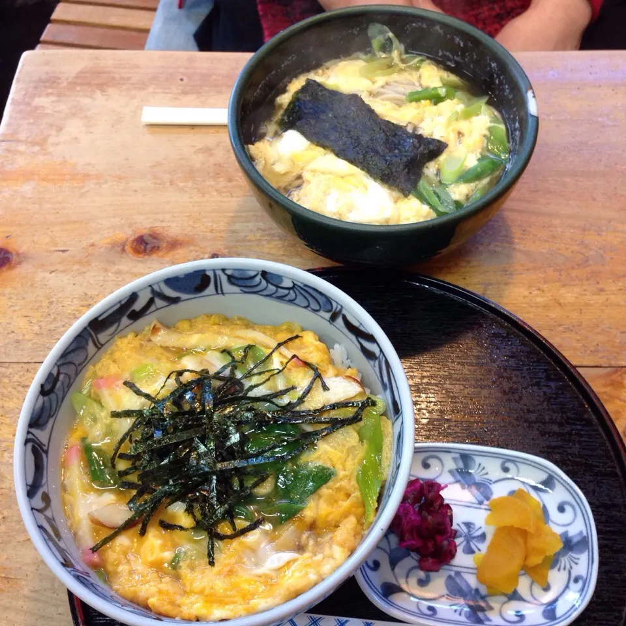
**Camera distance of the egg donburi located at (221, 466) in cm? Reply in plain English.**
Its depth is about 35.4 centimeters.

**How far away from the viewer does the yellow pickled radish located at (503, 559) sit in cm? Reply in plain English.**
About 37.2 centimeters from the camera.

**Is the white chopsticks or is point (163, 282) the farther one from the camera? Reply in plain English.**
The white chopsticks, by depth.

**what's the gap in depth from point (174, 458) to point (64, 62)
Use cm. Reply in plain English.**
Point (64, 62) sits 19.6 centimeters further back.

**How far back from the lens is the bowl rim located at (389, 229) in cm? Reply in plain English.**
I'd say 39.1 centimeters.

**From this vantage point, how far off is point (3, 248) in cm? Reply in plain English.**
Its depth is about 48.0 centimeters.

**distance from the yellow pickled radish located at (503, 559) to the white chopsticks located at (183, 116) in cm? Reply in plain English.**
About 31.0 centimeters.

